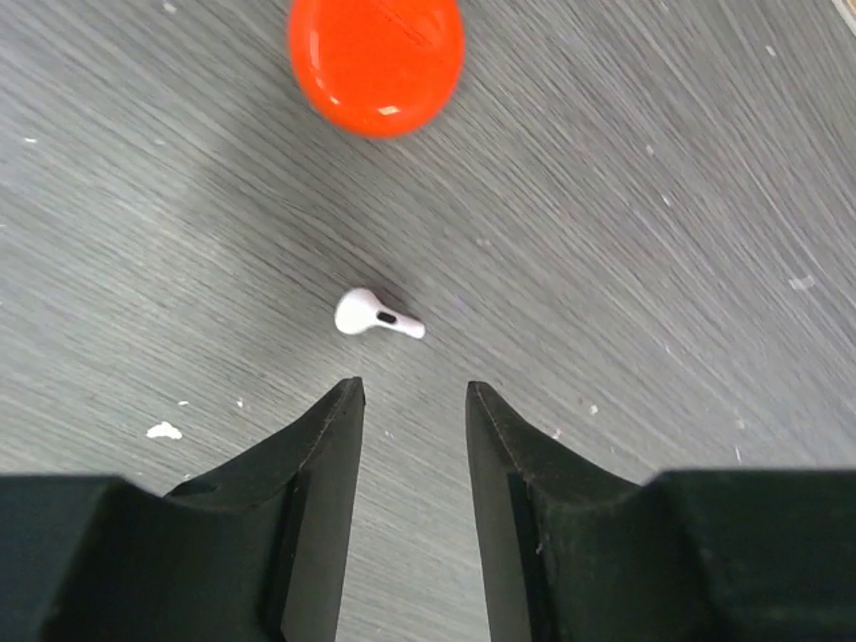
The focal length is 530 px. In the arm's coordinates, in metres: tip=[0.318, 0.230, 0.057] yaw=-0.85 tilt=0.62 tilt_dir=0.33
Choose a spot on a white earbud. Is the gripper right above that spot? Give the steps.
White earbud: pixel (361, 313)
Going straight down, the gripper lands at: (382, 340)
Error right in the image ~ -0.009 m
Error up in the image ~ 0.014 m
Image right, in the arm's axes = (cos(yaw), sin(yaw)) = (cos(-0.85), sin(-0.85)) = (0.660, -0.751)
Image up, in the arm's axes = (-sin(yaw), cos(yaw)) = (0.751, 0.660)
Move = error right * image right + error up * image up = -0.009 * (0.660, -0.751) + 0.014 * (0.751, 0.660) = (0.005, 0.016) m
New position = tip + move = (0.318, 0.230) + (0.005, 0.016) = (0.323, 0.246) m
Length of the move = sqrt(0.005**2 + 0.016**2) = 0.017 m
Lined up (within 0.02 m)? 0.017 < 0.02, so yes
